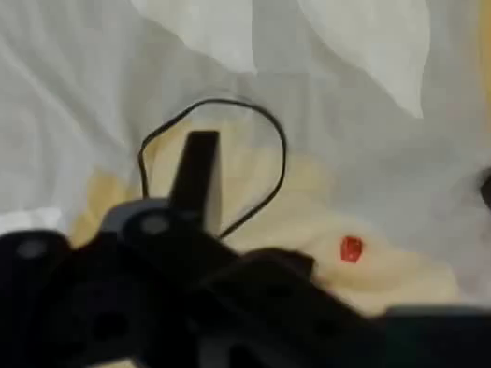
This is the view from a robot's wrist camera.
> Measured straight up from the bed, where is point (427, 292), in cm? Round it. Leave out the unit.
0
